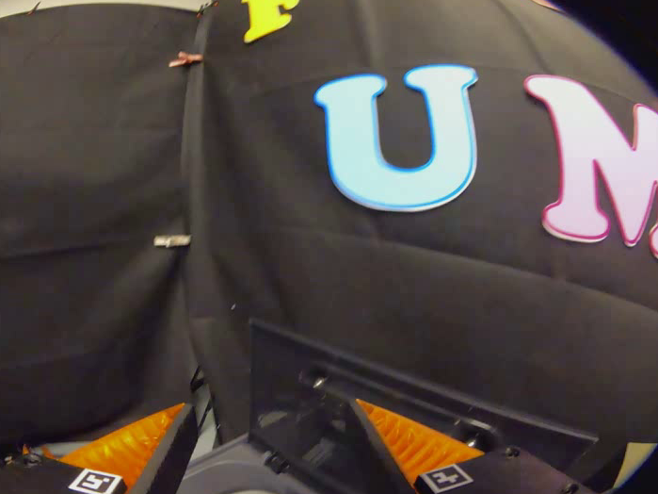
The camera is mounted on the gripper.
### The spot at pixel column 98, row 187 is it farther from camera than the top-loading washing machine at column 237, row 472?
Yes

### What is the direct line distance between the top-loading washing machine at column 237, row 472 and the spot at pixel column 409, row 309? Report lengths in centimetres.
41.9 centimetres

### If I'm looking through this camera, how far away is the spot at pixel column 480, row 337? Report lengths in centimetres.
46.4 centimetres

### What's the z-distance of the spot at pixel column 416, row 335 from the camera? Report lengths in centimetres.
53.8 centimetres

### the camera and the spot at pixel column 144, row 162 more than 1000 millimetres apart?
No

